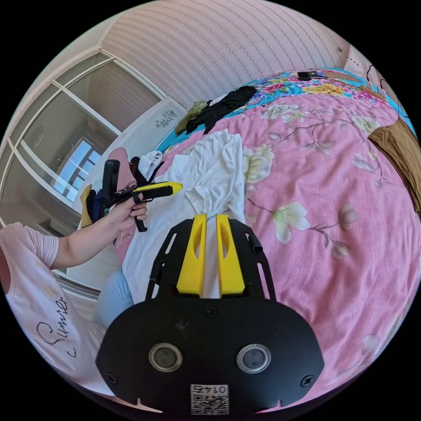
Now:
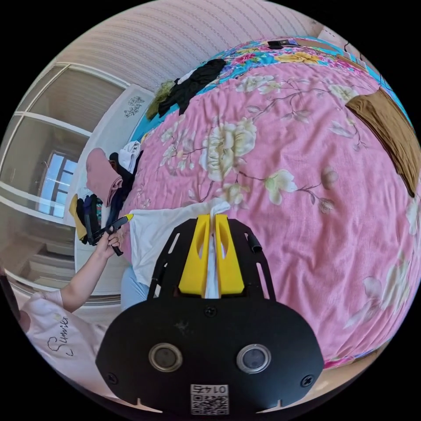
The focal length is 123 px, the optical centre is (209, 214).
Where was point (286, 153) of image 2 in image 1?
[301, 185]
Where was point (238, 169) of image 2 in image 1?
[247, 196]
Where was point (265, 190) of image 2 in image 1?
[273, 223]
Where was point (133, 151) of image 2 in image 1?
[154, 160]
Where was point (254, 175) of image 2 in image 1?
[263, 205]
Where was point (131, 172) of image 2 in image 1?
[147, 179]
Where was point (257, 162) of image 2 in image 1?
[269, 191]
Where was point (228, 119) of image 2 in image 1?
[247, 144]
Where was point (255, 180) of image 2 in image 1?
[264, 211]
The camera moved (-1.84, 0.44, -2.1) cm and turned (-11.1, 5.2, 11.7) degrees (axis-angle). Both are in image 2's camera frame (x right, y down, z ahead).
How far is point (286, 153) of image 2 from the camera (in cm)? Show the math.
Same point in image 1: (301, 185)
Lens distortion: too large to triangulate
Depth ≈ 17.0 cm
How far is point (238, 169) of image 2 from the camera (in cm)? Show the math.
Same point in image 1: (247, 196)
Lens distortion: small
Corrected for the turn = (247, 196) rotated by (11.1, -5.2, -11.7) degrees = (230, 165)
Disparity in x = 230 - 238 = -8 px, too small to triangulate
Depth ≈ 22.7 cm
